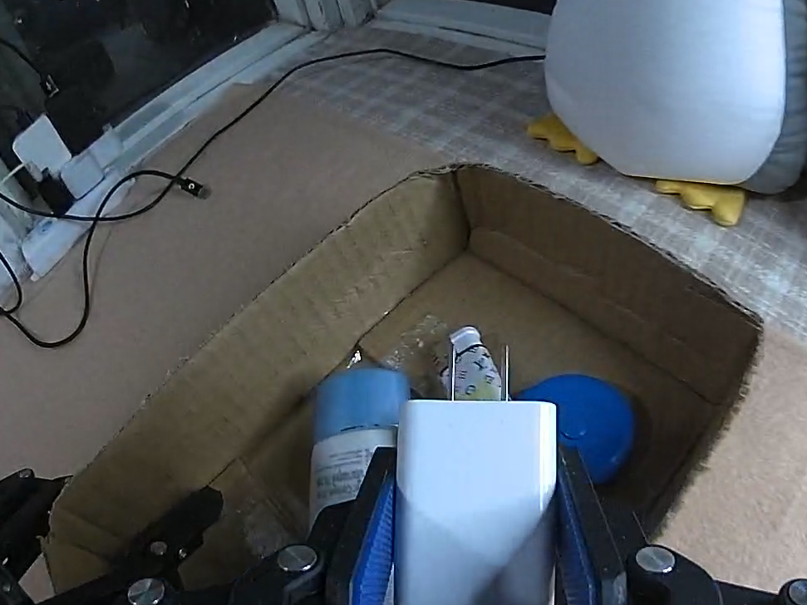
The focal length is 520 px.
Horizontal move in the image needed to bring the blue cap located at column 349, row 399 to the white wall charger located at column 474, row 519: right.
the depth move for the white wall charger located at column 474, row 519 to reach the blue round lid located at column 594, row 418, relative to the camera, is farther
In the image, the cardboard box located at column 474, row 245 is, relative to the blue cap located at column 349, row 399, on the right.
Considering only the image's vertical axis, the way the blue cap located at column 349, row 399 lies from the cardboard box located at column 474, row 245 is down.
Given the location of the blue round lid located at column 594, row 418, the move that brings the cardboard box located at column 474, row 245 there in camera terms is 4.7 cm right, 7.9 cm down and 7.6 cm back.
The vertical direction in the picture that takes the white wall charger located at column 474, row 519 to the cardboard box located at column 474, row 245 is up.
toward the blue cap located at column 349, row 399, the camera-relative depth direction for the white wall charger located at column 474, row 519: farther
